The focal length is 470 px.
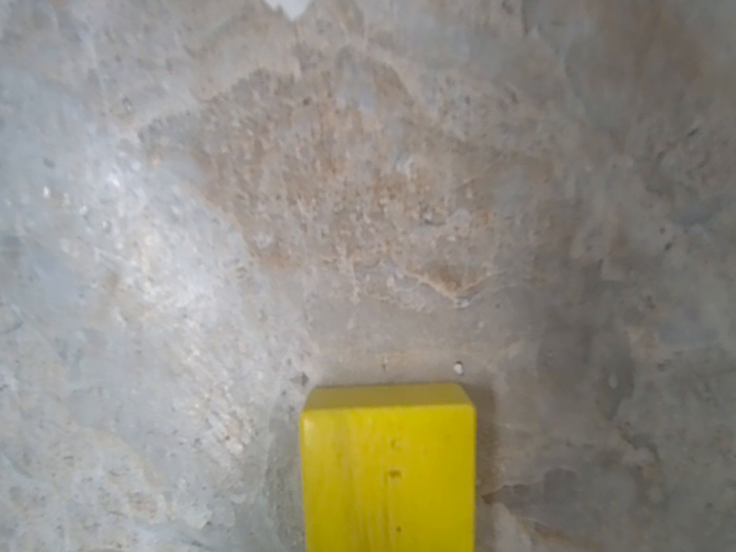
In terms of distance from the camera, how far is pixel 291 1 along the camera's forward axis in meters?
0.091

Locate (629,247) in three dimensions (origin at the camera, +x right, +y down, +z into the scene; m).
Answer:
(0.051, -0.005, 0.091)

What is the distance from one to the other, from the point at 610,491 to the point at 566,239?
5.0 cm

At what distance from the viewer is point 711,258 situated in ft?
0.299

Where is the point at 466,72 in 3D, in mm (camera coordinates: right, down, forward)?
(18, -34, 91)

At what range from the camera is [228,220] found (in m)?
0.092

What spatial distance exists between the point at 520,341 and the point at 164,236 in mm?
72

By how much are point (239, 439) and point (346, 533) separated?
3.0 cm

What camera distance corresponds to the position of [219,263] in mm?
92

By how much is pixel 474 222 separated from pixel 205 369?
0.059 meters

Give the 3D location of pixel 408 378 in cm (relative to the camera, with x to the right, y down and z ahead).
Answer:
(0.8, 2.0, 9.2)

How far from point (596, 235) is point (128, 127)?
90 millimetres

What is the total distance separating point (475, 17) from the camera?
90 mm

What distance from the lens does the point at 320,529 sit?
0.076 m

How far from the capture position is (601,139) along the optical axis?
0.298 ft

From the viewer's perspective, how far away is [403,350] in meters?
0.092

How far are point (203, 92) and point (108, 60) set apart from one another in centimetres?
1.7

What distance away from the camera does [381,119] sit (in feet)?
0.299
